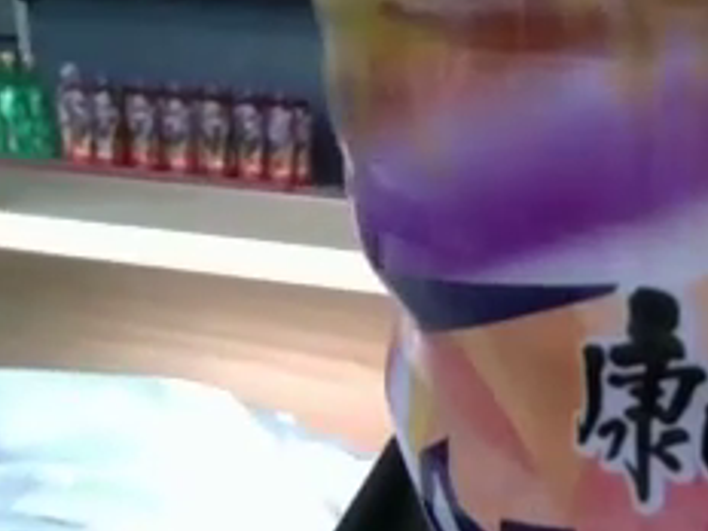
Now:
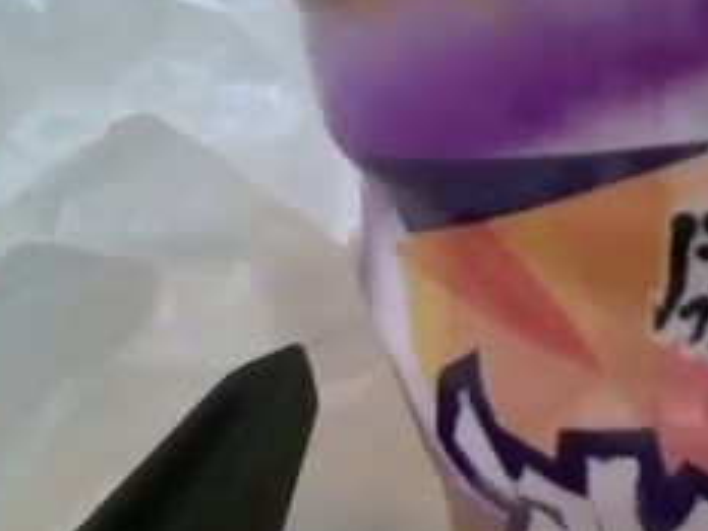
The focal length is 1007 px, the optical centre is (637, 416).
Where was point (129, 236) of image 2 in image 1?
out of view
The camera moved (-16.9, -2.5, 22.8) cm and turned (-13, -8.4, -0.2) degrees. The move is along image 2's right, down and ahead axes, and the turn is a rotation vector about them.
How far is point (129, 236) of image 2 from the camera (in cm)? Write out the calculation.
Match in image 1: out of view, so can't triangulate
Estimated depth ~ 10.2 cm
